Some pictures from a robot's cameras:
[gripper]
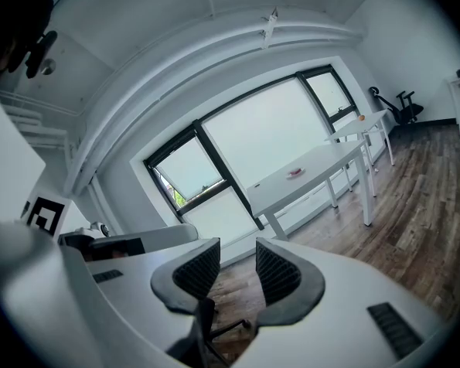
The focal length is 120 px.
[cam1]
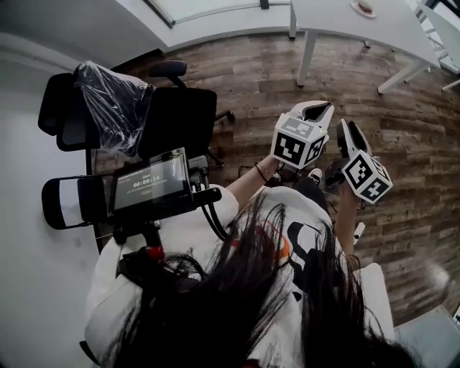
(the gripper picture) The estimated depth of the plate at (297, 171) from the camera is 70.2 centimetres.
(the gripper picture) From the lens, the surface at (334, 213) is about 97.7 centimetres away.
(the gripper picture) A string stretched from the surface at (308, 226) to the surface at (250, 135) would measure 125.3 centimetres.
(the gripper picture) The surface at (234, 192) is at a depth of 145.5 centimetres.
